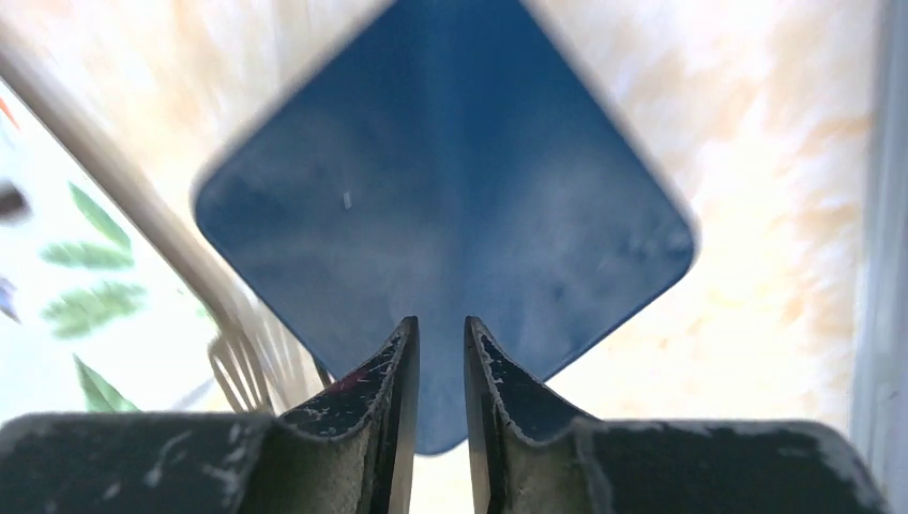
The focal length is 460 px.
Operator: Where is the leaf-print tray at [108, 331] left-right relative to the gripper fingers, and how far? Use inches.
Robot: 8.6in left
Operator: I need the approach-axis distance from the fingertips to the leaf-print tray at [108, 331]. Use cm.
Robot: 7.6cm
